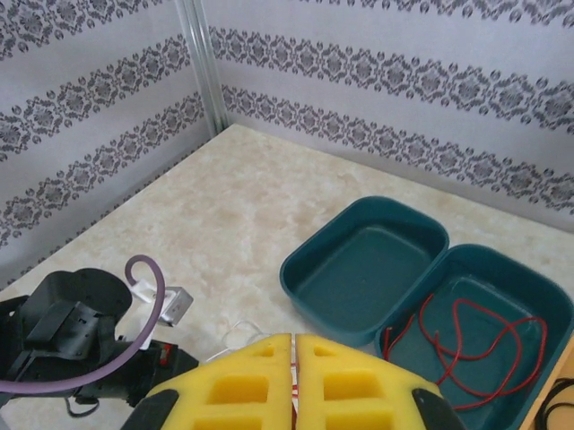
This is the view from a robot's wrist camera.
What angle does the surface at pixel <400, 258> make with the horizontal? 1°.
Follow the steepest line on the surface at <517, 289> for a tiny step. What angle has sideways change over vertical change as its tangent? 8°.
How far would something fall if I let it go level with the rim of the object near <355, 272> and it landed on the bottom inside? 6.4 centimeters.
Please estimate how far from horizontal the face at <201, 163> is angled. 0°.
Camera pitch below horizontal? 45°.
